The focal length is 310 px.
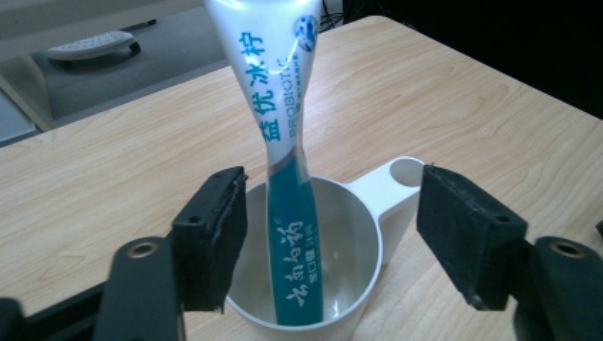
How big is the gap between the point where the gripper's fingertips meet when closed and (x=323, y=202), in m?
0.054

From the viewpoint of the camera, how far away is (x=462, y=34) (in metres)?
1.235

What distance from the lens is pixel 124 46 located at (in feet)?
5.085

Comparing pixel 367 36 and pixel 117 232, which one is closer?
pixel 117 232

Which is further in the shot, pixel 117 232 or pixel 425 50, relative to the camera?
pixel 425 50

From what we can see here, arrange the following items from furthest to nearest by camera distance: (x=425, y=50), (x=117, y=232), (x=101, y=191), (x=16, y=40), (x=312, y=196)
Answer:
(x=16, y=40) → (x=425, y=50) → (x=101, y=191) → (x=117, y=232) → (x=312, y=196)

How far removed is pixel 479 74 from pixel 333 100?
0.625 ft

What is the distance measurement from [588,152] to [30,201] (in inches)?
20.43

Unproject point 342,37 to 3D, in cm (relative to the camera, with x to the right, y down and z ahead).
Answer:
(6.2, -19.7, 45.7)

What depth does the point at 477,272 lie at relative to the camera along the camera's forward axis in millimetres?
71

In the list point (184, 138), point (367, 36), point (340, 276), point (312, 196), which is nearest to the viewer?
point (312, 196)

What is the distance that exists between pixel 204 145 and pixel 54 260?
0.507 ft

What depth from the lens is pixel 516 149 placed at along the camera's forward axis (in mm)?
296

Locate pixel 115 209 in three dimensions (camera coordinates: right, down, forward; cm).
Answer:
(-16.1, 3.5, 26.8)

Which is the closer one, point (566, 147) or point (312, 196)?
point (312, 196)

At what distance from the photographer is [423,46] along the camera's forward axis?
431 mm

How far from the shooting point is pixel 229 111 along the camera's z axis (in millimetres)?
351

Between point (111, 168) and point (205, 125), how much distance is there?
101 mm

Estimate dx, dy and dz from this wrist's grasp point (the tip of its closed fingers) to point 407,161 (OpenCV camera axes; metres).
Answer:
(0.046, -0.011, 0.050)

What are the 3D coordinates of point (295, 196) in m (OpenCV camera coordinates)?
(-0.002, 0.011, 0.127)

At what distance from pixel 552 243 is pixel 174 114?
1.173ft

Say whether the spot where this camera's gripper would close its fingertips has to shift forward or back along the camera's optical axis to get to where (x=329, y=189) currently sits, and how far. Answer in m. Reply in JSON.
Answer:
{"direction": "forward", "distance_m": 0.046}

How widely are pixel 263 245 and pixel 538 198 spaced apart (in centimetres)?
23.9

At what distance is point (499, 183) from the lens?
270 millimetres

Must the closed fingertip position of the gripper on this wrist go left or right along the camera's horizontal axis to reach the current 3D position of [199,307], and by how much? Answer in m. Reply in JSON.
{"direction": "left", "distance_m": 0.034}

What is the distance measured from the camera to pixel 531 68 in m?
1.077

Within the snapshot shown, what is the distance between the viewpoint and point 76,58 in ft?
4.847
